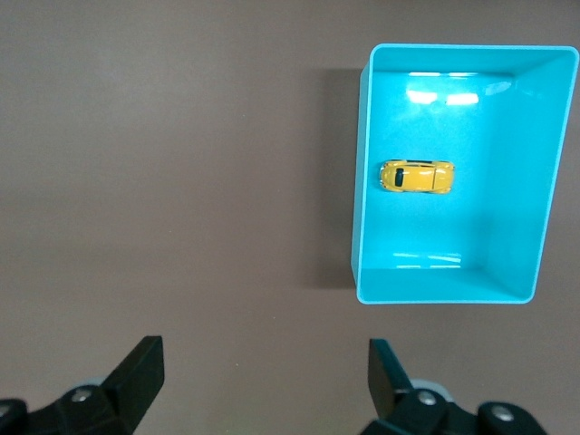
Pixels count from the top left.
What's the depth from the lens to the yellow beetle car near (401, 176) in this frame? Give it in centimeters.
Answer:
about 50 centimeters
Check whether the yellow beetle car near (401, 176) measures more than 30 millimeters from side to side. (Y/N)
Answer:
Y
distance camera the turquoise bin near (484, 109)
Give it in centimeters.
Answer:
about 51 centimeters
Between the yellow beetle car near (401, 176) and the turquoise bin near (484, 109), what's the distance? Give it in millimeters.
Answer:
about 158 millimeters
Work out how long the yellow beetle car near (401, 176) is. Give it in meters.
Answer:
about 0.10 meters
